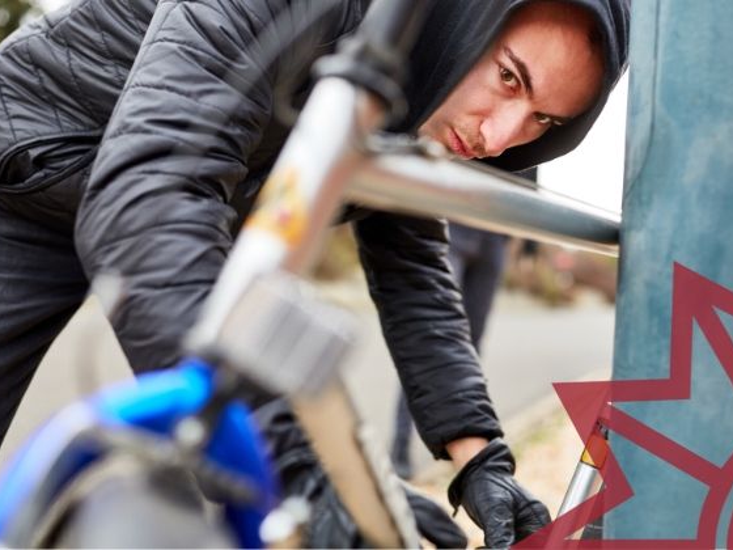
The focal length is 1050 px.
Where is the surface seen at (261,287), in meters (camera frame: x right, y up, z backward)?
(-0.07, -0.01, -0.69)

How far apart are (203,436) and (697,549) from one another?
1.79 feet

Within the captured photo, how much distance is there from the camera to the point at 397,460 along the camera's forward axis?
3591 millimetres

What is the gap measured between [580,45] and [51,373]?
166 inches

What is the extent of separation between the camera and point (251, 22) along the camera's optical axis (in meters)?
1.12

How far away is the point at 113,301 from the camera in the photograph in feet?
2.92

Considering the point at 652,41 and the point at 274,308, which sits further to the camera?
the point at 652,41

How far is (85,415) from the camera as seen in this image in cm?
69

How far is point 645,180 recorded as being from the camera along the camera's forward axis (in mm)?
1043

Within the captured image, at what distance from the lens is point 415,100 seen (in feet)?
4.41

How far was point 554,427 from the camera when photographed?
450 cm

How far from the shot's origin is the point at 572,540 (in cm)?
124

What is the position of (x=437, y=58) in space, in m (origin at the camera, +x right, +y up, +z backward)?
(0.09, 0.27, -1.31)

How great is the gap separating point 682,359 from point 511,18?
1.66 feet

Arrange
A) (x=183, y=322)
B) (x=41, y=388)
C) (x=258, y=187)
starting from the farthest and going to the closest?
(x=41, y=388)
(x=258, y=187)
(x=183, y=322)

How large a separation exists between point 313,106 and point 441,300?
951 mm

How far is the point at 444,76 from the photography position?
1309 millimetres

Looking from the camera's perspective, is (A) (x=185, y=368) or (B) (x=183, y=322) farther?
(B) (x=183, y=322)

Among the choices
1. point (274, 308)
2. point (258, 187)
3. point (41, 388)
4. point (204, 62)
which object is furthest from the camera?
point (41, 388)

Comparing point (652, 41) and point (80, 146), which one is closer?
point (652, 41)

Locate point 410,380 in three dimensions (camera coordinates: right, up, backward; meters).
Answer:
(0.07, -0.16, -1.59)

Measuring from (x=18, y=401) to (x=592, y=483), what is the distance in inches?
36.1

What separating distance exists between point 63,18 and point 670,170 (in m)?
0.90
